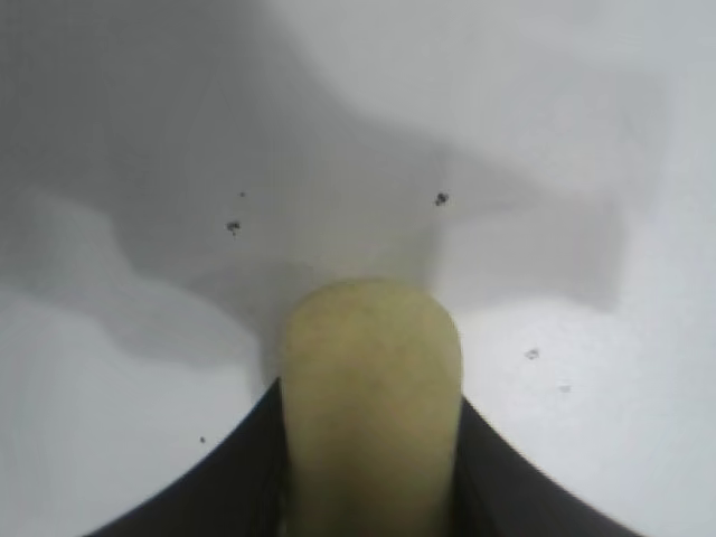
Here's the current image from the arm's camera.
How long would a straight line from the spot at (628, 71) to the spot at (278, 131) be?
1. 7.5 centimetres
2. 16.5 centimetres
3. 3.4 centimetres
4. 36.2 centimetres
1. 7.5 centimetres

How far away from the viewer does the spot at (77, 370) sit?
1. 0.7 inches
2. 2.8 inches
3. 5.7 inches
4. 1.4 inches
3. 5.7 inches

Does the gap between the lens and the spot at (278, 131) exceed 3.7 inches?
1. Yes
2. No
1. Yes

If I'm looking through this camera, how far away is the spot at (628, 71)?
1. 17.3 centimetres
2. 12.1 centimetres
2. 12.1 centimetres

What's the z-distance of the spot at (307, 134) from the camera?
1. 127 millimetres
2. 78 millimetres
1. 127 millimetres

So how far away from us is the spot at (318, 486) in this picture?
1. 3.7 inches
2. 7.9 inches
1. 3.7 inches

